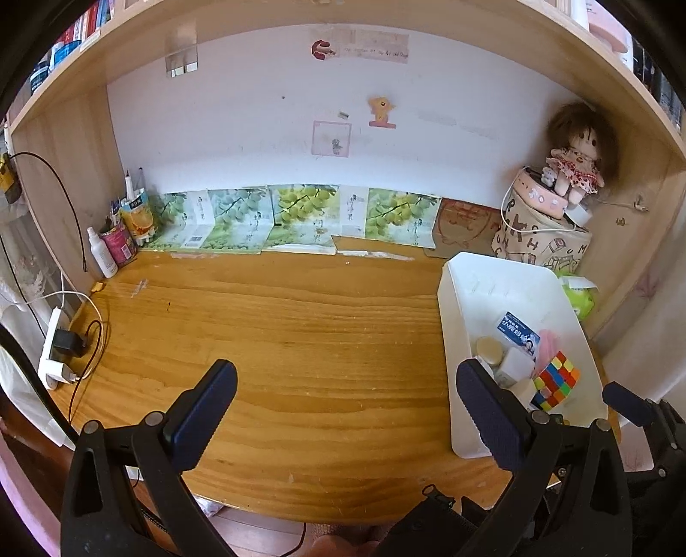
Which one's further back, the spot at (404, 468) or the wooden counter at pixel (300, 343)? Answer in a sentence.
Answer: In terms of distance to the camera, between the spot at (404, 468) and the wooden counter at pixel (300, 343) the larger belongs to the wooden counter at pixel (300, 343).
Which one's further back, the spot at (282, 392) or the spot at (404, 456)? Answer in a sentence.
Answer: In terms of distance to the camera, between the spot at (282, 392) and the spot at (404, 456) the larger belongs to the spot at (282, 392).
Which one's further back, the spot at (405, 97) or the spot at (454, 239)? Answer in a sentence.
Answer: In terms of distance to the camera, between the spot at (405, 97) and the spot at (454, 239) the larger belongs to the spot at (454, 239).
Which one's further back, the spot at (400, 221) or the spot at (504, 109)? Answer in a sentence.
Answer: In terms of distance to the camera, between the spot at (400, 221) and the spot at (504, 109) the larger belongs to the spot at (400, 221).
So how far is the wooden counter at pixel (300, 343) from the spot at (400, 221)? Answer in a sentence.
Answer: The Euclidean distance from the wooden counter at pixel (300, 343) to the spot at (400, 221) measures 35.0 cm.
